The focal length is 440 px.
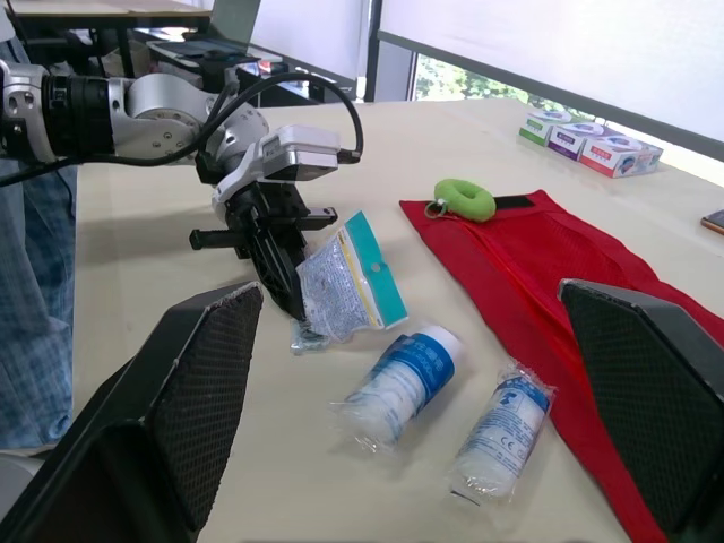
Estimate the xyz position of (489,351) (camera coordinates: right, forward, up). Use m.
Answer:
(0.085, 0.301, -0.055)

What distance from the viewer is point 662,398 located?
6.7 centimetres

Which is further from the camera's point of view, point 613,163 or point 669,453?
point 613,163

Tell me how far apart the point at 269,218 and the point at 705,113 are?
749 mm

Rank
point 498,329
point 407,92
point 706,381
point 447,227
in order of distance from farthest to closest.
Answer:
point 407,92 → point 447,227 → point 498,329 → point 706,381

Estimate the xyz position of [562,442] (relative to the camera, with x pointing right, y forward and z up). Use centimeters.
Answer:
(11.2, 24.6, -9.7)

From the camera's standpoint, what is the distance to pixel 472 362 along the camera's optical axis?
29.1 centimetres

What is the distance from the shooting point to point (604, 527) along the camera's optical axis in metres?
0.209

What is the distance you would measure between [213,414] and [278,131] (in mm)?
244

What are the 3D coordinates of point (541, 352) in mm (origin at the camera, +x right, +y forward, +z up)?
(118, 292, -54)

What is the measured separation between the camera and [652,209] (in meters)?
0.513

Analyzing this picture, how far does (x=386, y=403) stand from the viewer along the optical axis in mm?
236

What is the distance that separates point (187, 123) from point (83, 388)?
0.633 feet

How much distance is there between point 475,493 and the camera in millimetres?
218

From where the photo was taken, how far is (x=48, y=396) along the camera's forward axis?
825mm

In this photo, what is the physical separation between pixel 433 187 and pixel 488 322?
0.755 feet

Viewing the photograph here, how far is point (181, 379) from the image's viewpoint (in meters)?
0.063

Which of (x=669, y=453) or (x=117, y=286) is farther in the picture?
(x=117, y=286)

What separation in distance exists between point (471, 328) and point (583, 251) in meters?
0.153

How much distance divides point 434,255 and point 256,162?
0.173 metres

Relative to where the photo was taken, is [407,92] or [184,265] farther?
[407,92]

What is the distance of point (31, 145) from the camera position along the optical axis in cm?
29.8

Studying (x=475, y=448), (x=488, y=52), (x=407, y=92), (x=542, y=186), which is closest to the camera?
(x=475, y=448)
